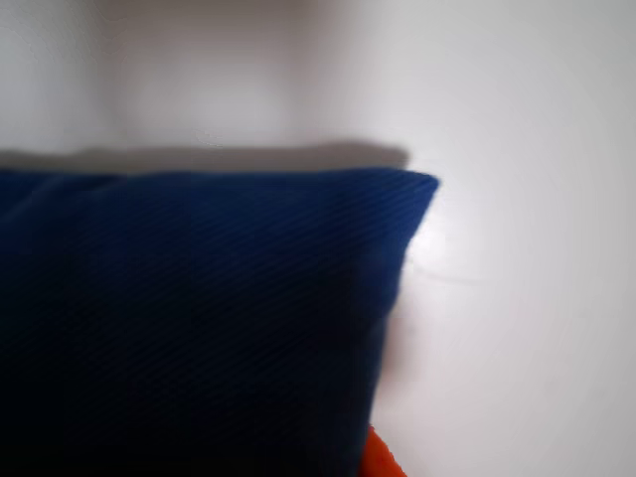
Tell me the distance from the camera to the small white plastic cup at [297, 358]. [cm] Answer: not in frame
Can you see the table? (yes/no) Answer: yes
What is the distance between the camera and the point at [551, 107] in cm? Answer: 11.9
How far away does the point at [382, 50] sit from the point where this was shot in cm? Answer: 11.3
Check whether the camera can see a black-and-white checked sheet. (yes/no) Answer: no
